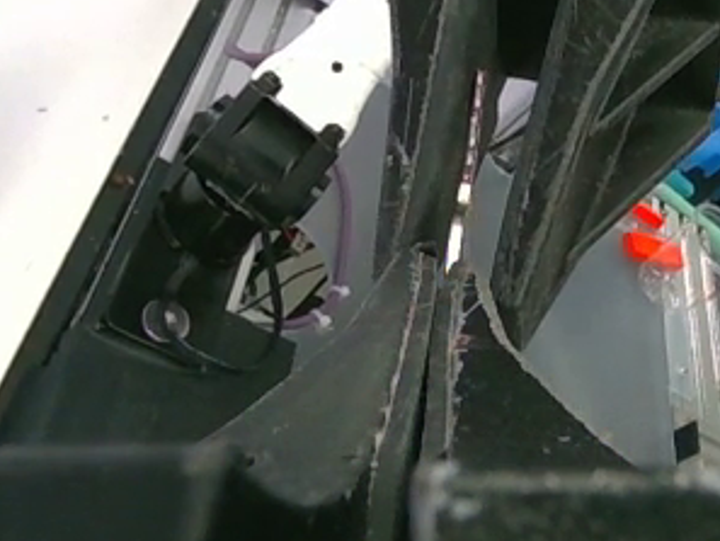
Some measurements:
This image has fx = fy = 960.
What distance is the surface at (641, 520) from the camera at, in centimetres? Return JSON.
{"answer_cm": 3.2}
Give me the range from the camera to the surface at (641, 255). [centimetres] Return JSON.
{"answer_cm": 94.6}
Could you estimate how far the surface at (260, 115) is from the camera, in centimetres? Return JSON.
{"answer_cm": 54.4}
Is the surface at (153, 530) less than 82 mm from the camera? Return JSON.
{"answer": true}
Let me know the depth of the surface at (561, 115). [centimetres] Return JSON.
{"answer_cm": 14.9}
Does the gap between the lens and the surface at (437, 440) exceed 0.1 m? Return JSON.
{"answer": false}
